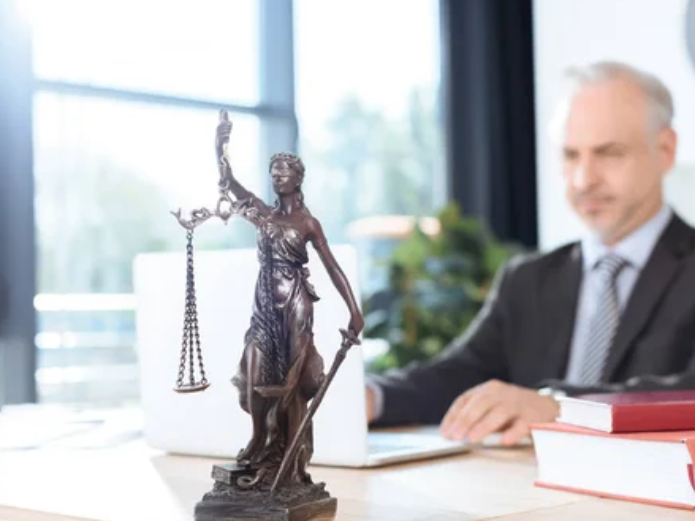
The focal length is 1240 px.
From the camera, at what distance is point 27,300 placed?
12.3 ft

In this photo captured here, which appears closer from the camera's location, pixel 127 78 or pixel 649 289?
pixel 649 289

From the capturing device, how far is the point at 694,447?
3.72 ft

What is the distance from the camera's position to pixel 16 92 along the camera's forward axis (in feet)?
12.2

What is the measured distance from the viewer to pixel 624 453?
121 cm

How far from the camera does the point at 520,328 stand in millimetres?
2618

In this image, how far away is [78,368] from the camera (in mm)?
3930

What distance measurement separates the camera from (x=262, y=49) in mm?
4466

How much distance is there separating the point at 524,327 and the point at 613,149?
16.2 inches

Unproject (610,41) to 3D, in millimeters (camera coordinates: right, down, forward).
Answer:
(970, -806, 4577)

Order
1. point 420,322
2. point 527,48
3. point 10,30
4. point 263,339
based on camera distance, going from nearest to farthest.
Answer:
point 263,339 < point 10,30 < point 420,322 < point 527,48

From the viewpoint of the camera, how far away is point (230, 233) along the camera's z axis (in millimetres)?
4273

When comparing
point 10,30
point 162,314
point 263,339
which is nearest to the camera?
point 263,339

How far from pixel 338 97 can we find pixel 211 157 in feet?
2.27

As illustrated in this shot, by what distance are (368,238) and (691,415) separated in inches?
138

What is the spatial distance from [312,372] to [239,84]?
3401 mm

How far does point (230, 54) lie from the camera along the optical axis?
4.37 m

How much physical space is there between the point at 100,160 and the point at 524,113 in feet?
6.88

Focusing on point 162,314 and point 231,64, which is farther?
point 231,64

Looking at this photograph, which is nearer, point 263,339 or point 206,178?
point 263,339

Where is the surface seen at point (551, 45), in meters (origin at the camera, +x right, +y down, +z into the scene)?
(0.79, -0.83, 4.77)

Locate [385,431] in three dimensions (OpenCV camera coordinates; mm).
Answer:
(62, 277, 2001)

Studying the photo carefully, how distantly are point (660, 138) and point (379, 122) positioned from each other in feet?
7.86
